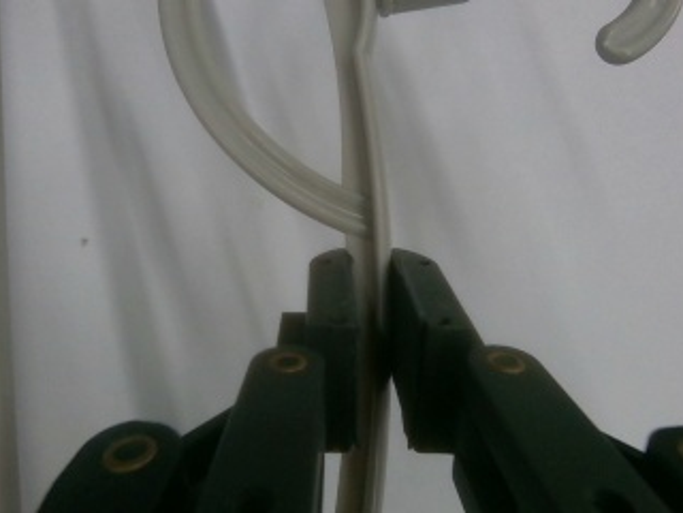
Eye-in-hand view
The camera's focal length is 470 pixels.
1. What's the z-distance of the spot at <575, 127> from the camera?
about 24.1 centimetres
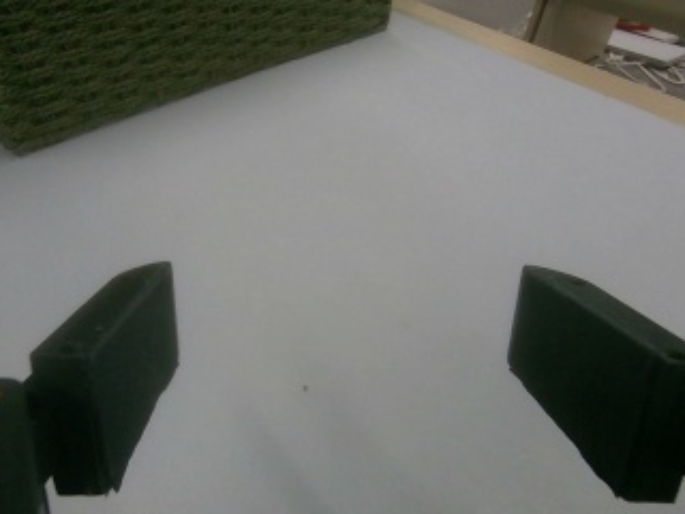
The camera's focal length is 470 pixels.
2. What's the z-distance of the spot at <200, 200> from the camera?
about 28.9 centimetres
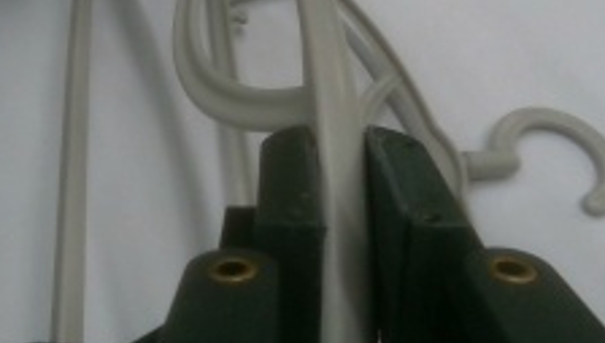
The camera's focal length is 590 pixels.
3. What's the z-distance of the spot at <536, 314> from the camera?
about 6.3 centimetres
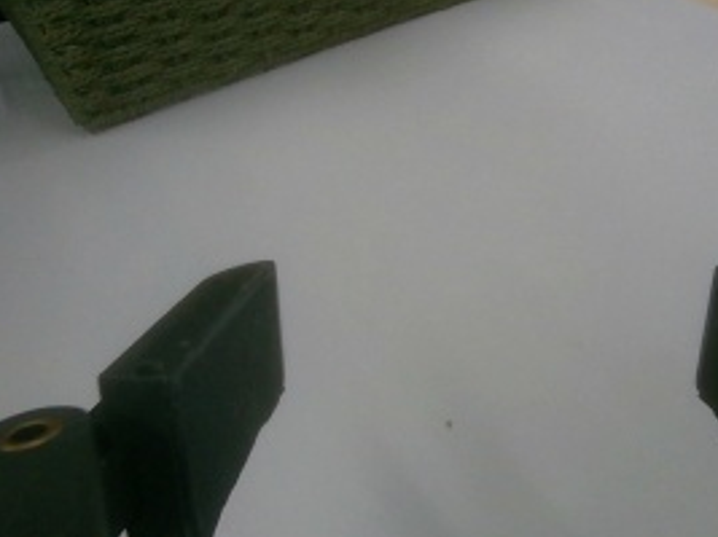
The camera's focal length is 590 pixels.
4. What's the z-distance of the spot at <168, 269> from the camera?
about 27.1 centimetres
